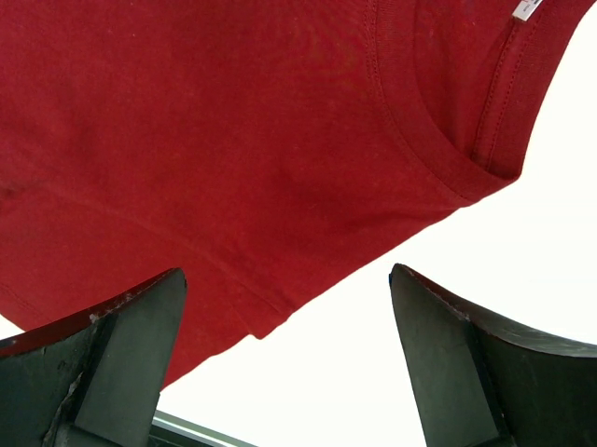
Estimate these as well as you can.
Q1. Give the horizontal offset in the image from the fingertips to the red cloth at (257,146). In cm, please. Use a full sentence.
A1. Relative to the jaws, the side-to-side position of the red cloth is 1.8 centimeters to the left.

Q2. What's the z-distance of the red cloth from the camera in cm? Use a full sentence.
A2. The red cloth lies at roughly 20.6 centimeters from the camera.

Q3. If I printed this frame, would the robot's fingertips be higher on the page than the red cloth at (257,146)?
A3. No.

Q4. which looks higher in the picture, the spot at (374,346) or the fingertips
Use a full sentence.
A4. The fingertips are higher in the picture.

